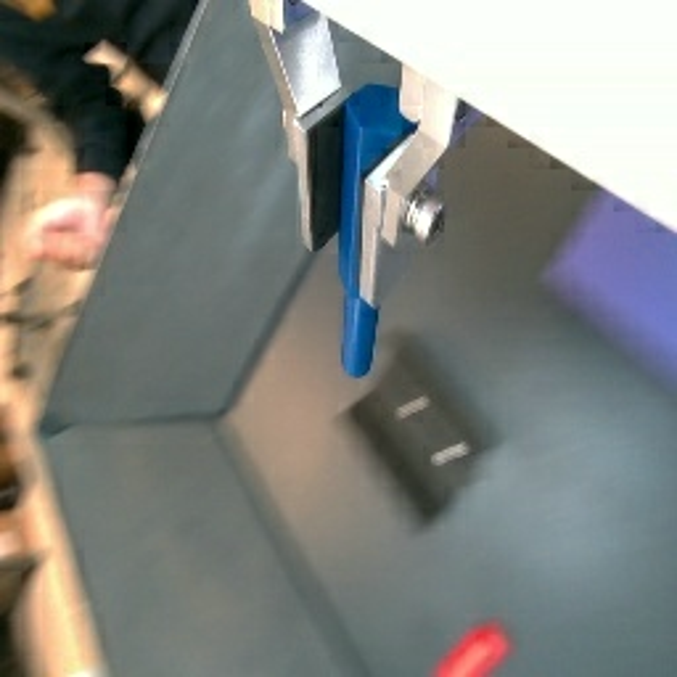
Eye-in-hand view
Straight-line distance, pixel [91, 501] to pixel [355, 56], in centimeters? Answer: Best guess: 50.3 centimeters.
What's the range from the camera to pixel [643, 427], in centimeters? Answer: Looks like 32.9 centimeters.
How far into the scene is pixel [91, 501], counting from the camera, in centimeters? Answer: Depth: 50.1 centimeters.
Compute the depth of pixel [278, 210] in camera coordinates. In centimeters, please. Answer: Around 49.5 centimeters.
Work out how far pixel [643, 427] is from pixel [231, 593]. In centimeters, please. Answer: Roughly 41.7 centimeters in a straight line.
Hey, which is nearer the camera, pixel [231, 593] or pixel [585, 326]? Answer: That would be pixel [585, 326].
